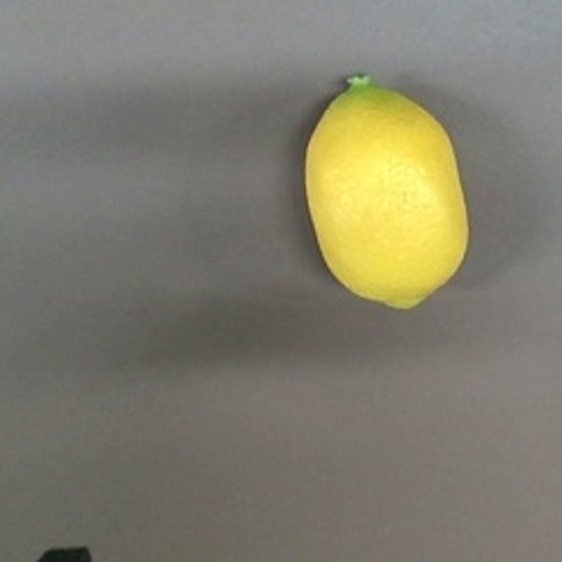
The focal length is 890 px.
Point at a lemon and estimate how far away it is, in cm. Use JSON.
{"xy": [387, 197], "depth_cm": 32.3}
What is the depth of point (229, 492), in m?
0.421
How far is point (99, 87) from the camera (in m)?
0.372
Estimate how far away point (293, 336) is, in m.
0.400
